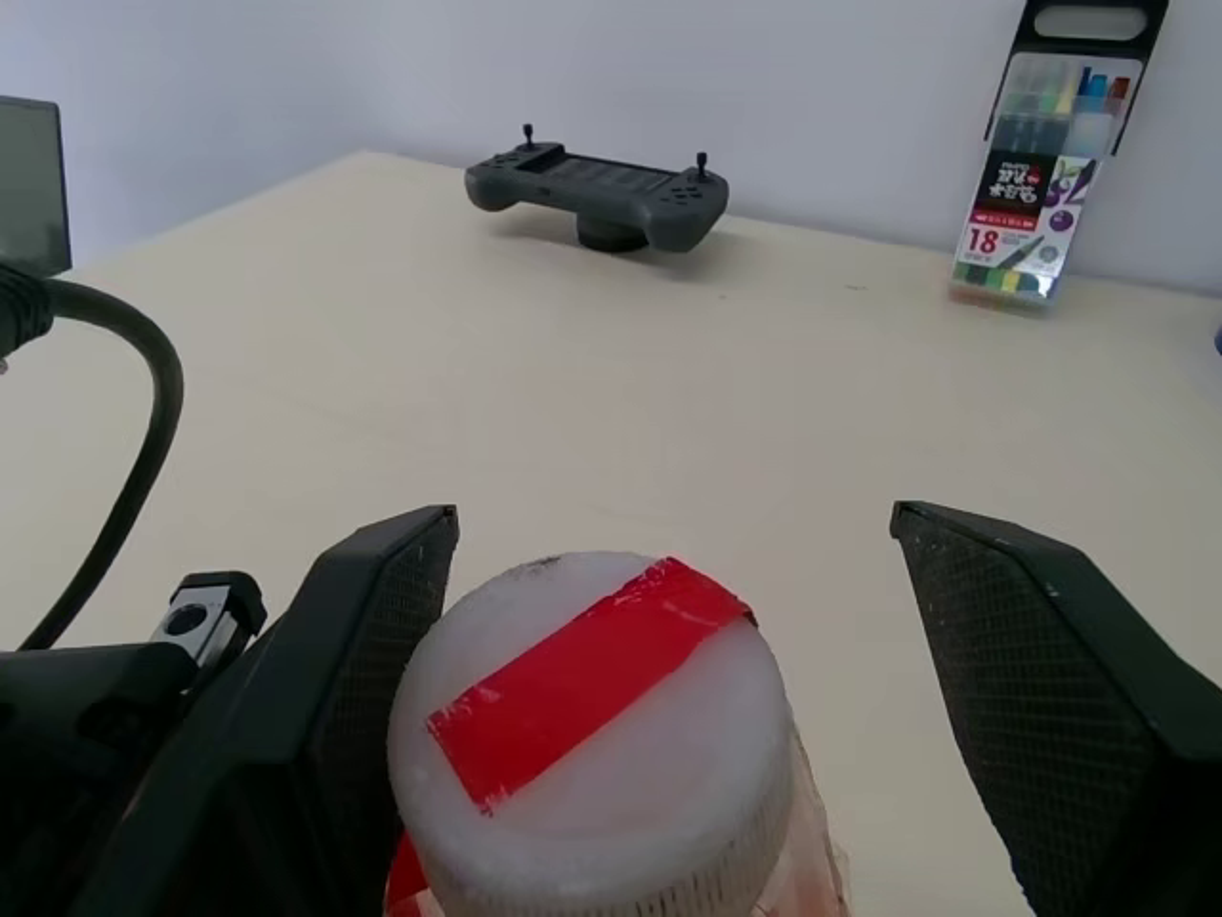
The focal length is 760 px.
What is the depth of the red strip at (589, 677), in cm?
7.2
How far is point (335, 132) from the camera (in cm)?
80.8
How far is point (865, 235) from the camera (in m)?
0.606
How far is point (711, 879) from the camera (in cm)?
6.4
